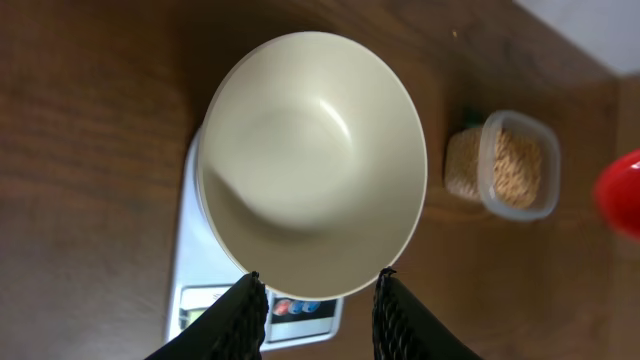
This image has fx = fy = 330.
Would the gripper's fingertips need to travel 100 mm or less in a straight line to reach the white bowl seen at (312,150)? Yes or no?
no
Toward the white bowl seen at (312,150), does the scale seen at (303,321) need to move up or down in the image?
up
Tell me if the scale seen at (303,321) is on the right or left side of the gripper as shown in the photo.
left
